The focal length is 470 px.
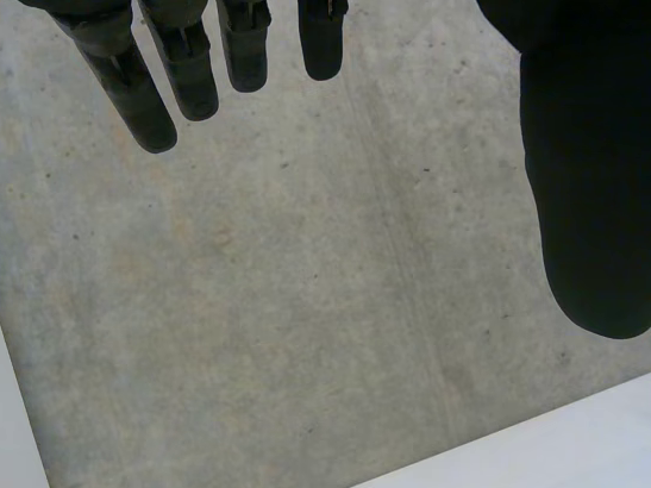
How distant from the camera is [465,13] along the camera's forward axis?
2.450 ft

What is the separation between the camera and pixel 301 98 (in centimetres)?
71.0

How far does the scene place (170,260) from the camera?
26.65 inches

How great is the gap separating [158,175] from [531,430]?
0.669 m

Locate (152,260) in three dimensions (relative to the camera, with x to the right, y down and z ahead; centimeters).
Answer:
(-24.7, 2.3, 67.4)

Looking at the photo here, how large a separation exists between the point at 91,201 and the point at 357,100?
41.7 cm

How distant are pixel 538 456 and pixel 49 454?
2.199ft

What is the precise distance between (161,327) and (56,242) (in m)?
0.188

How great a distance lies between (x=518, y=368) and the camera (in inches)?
28.83

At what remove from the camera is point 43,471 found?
624mm

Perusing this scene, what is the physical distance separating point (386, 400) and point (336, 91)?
478 millimetres

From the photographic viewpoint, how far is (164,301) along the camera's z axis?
0.673 meters

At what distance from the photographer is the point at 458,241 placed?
28.73 inches

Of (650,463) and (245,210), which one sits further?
(245,210)

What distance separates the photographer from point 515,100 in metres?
0.754

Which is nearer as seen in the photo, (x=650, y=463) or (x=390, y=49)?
(x=650, y=463)

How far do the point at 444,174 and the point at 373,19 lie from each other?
0.265m

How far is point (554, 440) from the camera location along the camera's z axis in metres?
0.638

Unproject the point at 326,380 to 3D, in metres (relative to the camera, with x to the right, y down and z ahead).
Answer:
(0.002, 0.204, 0.695)

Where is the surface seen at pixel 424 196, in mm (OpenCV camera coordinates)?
(154, -73, 726)

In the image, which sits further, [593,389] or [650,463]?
[593,389]
